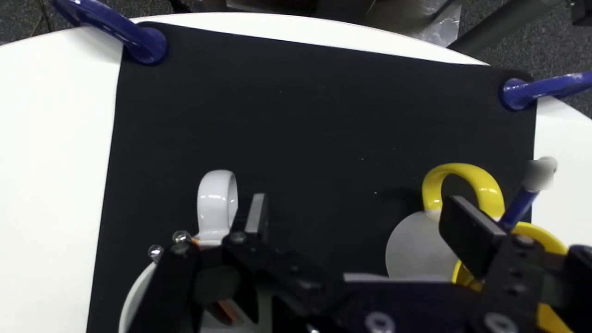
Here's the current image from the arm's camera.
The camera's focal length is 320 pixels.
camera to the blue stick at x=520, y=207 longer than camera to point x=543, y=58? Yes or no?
No.

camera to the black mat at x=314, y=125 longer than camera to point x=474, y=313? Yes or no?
Yes.

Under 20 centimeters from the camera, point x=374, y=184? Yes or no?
No.

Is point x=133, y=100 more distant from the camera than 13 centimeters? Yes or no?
Yes.

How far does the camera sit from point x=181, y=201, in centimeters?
25.9

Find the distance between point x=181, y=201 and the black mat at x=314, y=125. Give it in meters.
0.128

